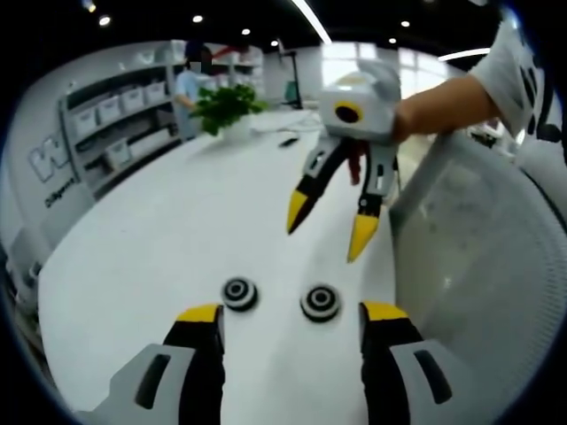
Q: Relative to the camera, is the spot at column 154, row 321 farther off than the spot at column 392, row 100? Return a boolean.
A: True
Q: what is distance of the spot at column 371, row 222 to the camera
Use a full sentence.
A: The distance from the camera to the spot at column 371, row 222 is 6.5 in.
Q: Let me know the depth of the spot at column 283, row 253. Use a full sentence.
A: The z-distance from the camera to the spot at column 283, row 253 is 10.5 in.
